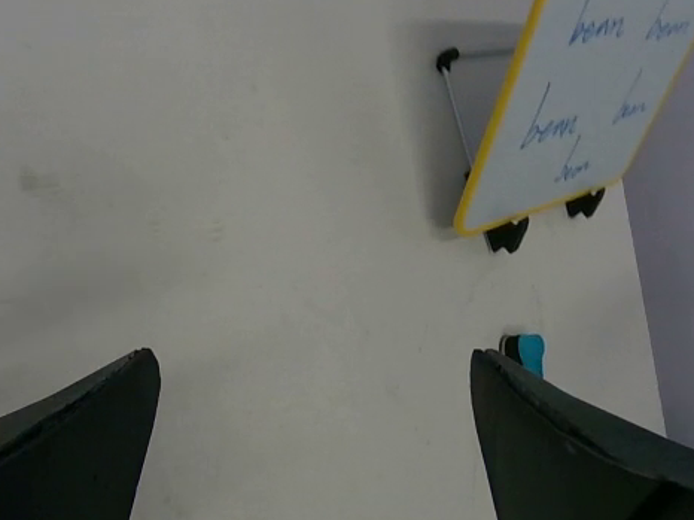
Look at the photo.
how far away is the surface at (88,99) from the camera in this shot
Answer in m. Format: JSON
Answer:
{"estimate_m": 0.287}
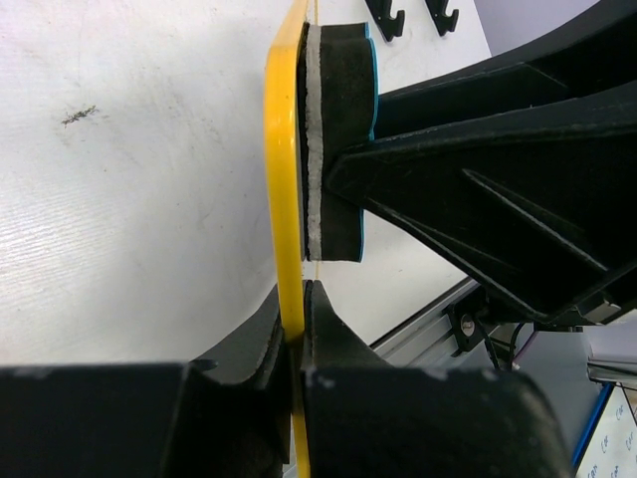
how far away is the surface at (487,102) from the camera in this shot
Answer in m. Format: JSON
Answer:
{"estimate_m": 0.122}
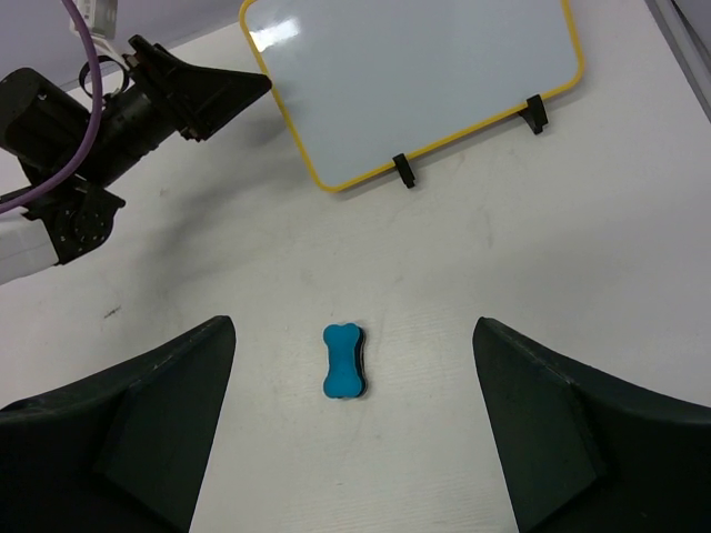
how far away is the surface at (522,223) from the camera in this shot
Answer in m. Format: JSON
Answer:
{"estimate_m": 0.438}
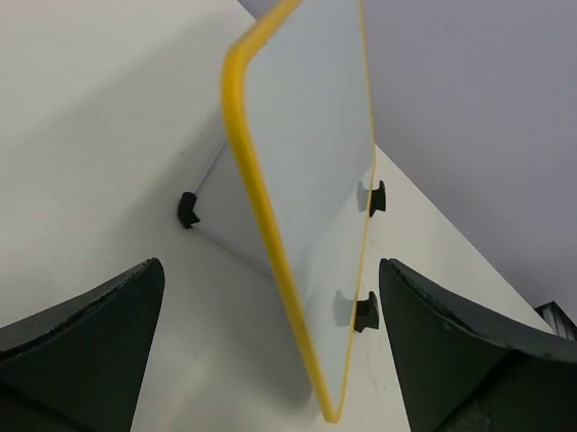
how far away is the surface at (433,347) from the camera in this shot
Answer in m. Format: JSON
Answer:
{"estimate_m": 0.097}
